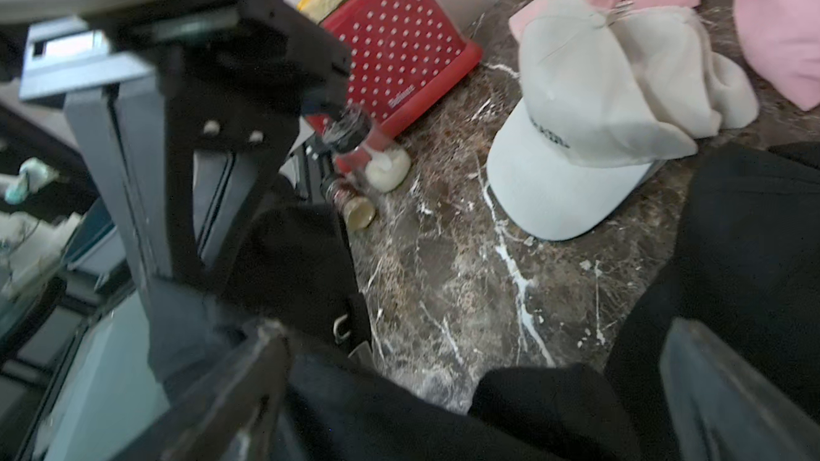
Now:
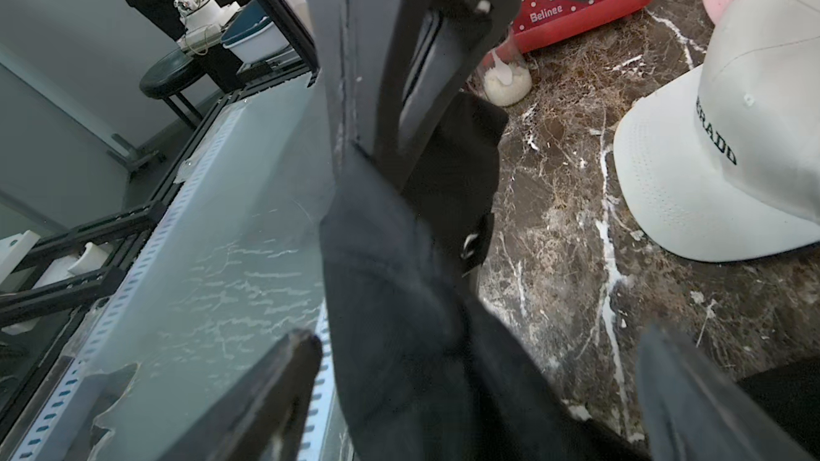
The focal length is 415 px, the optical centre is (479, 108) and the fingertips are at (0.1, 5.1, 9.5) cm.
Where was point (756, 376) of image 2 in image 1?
[640, 300]
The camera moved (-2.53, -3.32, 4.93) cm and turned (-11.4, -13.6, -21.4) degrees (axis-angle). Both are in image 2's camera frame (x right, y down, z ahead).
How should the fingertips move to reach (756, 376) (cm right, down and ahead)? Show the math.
Same point in image 1: (640, 300)
Lens distortion: small
With the camera's turn undone = (640, 300) rotated by (11.4, 13.6, 21.4) degrees = (672, 286)
Shift in y = 286 - 376 = -90 px
Pixels from centre = 286 - 108 = 178 px
Depth = (focal length * move down - pixels from centre * move ahead) / shift = (415 * (-3.32) - 178 * 4.93) / (-90) = (-1377.8 - 877.54) / (-90) = -2255.34 / (-90) = 25.1 cm
Right of the camera ~ 16.7 cm
Down from the camera ~ 15.1 cm
From the fingertips = (right, down, depth) - fingertips = (16.7, 15.1, 25.1) - (0.1, 5.1, 9.5) = (16.6, 10.0, 15.6) cm
Between the fingers? no
